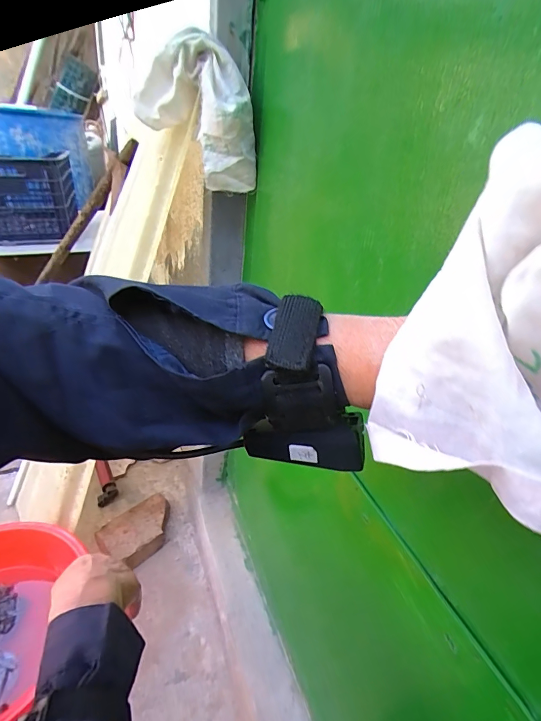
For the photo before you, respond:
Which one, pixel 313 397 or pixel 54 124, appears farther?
pixel 54 124

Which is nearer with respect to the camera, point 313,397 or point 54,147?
point 313,397

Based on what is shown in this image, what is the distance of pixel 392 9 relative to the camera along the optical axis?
1.004 feet

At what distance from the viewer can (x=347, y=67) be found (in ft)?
1.210

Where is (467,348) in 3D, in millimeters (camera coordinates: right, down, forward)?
(72, -4, 144)

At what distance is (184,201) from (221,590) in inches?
30.25

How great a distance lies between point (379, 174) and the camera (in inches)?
12.96

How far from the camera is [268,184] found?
1.802ft

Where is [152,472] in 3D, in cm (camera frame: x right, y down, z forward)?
(-32.0, 30.5, 106.5)

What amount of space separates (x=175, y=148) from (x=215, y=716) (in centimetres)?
88.4

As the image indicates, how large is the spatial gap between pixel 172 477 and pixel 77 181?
88.78 inches

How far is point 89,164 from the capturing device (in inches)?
86.04

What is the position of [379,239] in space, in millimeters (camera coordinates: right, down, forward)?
(93, -102, 332)

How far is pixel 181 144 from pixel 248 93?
111 millimetres

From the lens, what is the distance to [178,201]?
0.857 m

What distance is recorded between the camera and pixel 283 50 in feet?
1.565

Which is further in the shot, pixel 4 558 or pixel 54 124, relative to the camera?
pixel 54 124

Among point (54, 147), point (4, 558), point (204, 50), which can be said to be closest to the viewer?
point (204, 50)

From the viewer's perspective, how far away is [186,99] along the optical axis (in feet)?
1.868

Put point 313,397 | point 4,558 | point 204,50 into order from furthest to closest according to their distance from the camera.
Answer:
point 4,558, point 204,50, point 313,397

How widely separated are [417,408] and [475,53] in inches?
8.81

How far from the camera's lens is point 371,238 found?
13.47 inches

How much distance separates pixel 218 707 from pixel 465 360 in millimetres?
779
